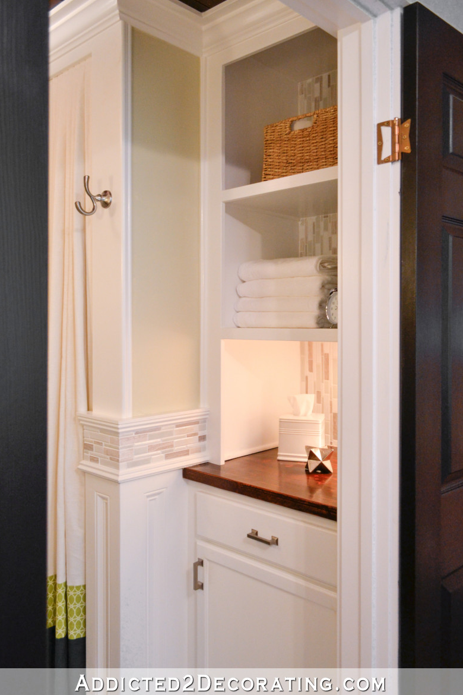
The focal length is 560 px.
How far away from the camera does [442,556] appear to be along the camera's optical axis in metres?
1.08

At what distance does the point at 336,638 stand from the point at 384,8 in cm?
127

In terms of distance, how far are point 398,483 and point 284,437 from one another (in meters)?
0.79

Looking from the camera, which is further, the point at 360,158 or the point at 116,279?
the point at 116,279

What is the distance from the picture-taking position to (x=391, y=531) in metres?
1.05

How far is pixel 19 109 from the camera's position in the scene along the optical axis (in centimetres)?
51

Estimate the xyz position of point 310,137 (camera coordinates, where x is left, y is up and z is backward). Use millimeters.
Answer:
(-221, 591, -1579)

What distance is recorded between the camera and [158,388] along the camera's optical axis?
1.69 m

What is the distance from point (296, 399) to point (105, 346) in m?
0.63

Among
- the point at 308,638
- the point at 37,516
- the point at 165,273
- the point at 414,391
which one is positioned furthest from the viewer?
the point at 165,273

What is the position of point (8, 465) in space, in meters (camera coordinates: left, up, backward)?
(0.20, -0.11, -0.51)

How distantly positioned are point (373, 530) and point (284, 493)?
0.42 metres

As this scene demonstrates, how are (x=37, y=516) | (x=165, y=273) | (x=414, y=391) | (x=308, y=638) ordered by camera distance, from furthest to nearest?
(x=165, y=273) > (x=308, y=638) > (x=414, y=391) > (x=37, y=516)

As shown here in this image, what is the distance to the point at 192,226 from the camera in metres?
1.77

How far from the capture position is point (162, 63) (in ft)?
5.43

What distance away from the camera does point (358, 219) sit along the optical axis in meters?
1.08

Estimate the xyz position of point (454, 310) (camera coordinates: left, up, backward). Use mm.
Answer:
(-444, 73, -1116)

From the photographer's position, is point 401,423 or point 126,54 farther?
point 126,54

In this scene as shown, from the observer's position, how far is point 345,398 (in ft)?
3.64

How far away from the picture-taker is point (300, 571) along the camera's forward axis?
1.44 m

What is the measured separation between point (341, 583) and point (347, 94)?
969 mm

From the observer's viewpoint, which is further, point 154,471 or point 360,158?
point 154,471

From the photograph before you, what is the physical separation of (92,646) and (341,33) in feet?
5.67
